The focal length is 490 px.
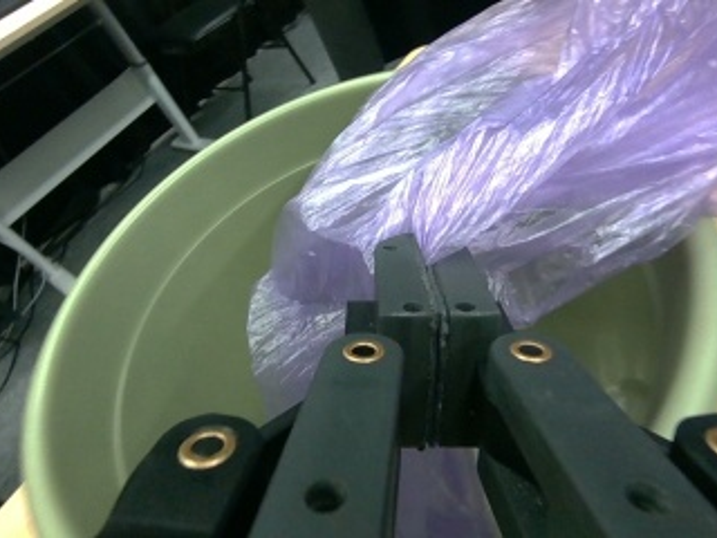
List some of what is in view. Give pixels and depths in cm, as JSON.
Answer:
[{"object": "bag", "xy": [576, 135], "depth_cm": 10.9}]

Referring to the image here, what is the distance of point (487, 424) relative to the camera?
76 mm

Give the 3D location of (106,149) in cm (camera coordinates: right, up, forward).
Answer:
(-102.4, 48.8, 201.3)

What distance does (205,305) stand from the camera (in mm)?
236

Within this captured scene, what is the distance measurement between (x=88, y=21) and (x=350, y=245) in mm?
2154

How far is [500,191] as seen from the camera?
4.41 inches

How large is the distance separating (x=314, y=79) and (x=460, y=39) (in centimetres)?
206.6

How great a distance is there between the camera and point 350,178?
0.147 metres

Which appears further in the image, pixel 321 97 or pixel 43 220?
pixel 43 220

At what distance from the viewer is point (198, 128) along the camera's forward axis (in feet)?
7.046

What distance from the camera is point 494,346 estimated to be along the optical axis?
0.074 m

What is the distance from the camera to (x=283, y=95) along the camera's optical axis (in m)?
2.099

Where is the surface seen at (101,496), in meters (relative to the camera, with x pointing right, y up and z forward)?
(-0.078, -0.070, 0.151)

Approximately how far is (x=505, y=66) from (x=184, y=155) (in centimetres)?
209.3

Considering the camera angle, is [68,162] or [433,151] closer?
[433,151]

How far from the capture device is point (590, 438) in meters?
0.055

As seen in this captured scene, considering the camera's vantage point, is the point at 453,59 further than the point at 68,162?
No

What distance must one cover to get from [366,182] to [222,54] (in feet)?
7.534
